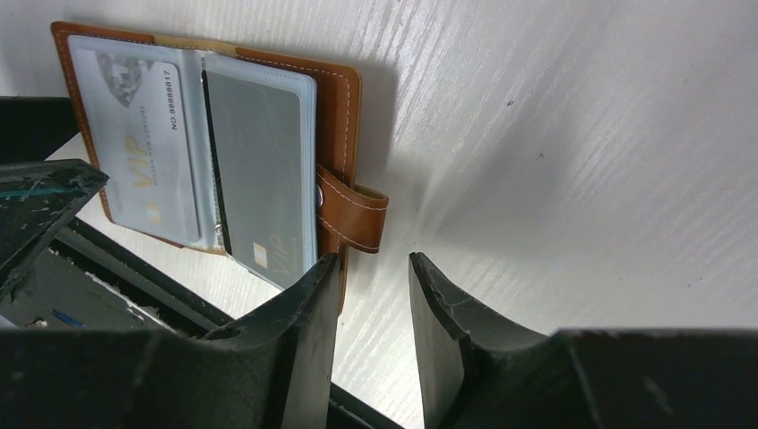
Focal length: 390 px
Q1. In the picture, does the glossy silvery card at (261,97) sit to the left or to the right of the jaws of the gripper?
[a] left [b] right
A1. a

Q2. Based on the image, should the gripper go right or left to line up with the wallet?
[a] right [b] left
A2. b

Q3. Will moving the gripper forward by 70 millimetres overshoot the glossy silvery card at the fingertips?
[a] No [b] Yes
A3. b

